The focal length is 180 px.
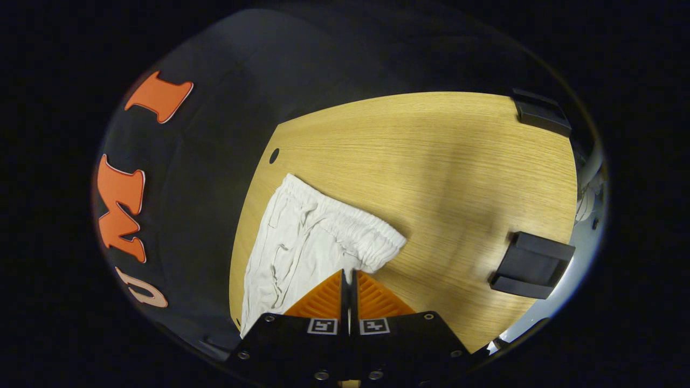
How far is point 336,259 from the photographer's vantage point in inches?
7.51

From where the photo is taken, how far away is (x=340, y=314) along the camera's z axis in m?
0.077

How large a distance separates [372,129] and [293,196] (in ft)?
0.610

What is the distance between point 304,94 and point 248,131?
0.263 metres

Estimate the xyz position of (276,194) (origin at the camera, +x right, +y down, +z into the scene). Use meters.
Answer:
(-0.148, -0.010, 0.344)

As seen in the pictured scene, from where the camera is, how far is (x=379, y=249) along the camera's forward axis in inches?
6.27

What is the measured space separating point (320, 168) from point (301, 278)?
0.672 ft

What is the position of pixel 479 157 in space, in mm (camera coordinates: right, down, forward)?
(132, -46, 130)

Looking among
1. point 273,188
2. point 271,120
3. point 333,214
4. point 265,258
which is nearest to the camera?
point 333,214

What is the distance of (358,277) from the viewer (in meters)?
0.125

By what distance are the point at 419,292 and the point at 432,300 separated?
0.057 feet

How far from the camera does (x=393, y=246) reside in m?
0.154

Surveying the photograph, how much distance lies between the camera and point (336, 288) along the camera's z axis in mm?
109

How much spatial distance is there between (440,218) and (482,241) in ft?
0.158

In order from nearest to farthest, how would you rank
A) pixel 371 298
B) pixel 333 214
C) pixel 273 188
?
pixel 371 298 → pixel 333 214 → pixel 273 188

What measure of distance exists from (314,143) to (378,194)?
21.4cm

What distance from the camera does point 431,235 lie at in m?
0.145

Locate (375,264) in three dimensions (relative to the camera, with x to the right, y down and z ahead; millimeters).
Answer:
(29, 73, 157)

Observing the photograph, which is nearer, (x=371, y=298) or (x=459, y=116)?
(x=371, y=298)

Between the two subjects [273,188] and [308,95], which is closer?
[273,188]

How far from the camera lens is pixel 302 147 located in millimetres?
368

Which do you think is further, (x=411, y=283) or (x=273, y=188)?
(x=273, y=188)

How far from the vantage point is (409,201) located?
0.171m
